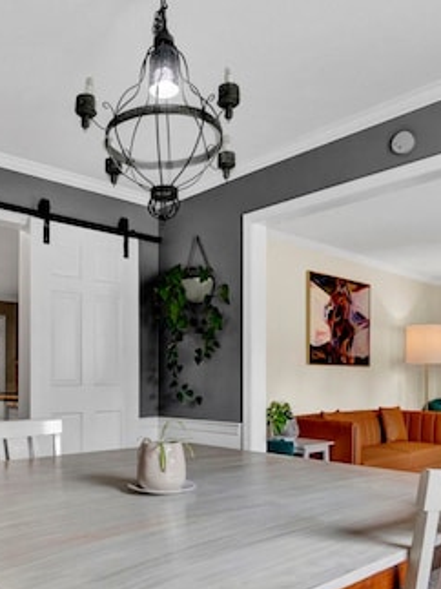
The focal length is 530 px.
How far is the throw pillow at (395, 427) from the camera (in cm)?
568.0
